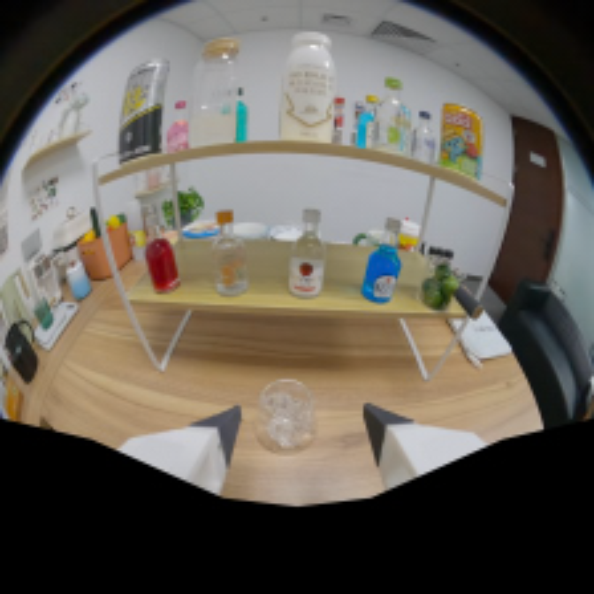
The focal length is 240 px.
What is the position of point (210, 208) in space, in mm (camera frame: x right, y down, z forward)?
(-798, -837, 1925)

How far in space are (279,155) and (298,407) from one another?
193.1 cm

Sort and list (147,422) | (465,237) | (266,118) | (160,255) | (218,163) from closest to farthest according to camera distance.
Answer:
(160,255) → (147,422) → (266,118) → (218,163) → (465,237)

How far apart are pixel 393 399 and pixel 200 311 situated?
0.43 metres

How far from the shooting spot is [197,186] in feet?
5.90

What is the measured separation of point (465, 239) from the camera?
2.03m

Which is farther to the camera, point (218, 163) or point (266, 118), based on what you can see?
point (218, 163)

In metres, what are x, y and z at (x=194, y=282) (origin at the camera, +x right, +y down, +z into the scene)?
(-0.137, -0.022, 0.290)

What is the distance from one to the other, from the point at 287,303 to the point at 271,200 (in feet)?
6.13

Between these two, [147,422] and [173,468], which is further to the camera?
[147,422]

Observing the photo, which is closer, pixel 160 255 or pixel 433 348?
pixel 160 255

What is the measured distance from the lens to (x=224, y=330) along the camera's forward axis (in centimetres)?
44.4

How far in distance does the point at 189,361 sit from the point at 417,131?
0.53 meters

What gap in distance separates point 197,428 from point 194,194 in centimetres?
148.0

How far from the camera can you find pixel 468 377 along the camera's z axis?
0.35 m

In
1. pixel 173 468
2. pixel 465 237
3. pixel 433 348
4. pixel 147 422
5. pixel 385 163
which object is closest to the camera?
pixel 173 468

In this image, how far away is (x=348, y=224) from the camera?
6.612ft

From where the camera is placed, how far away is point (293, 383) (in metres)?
0.27

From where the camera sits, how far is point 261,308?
0.26 m

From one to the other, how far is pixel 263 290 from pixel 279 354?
0.17m

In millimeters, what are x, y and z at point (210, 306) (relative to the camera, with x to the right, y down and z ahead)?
(-100, 9, 255)

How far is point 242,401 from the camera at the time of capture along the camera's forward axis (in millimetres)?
321

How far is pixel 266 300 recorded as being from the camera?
0.26m
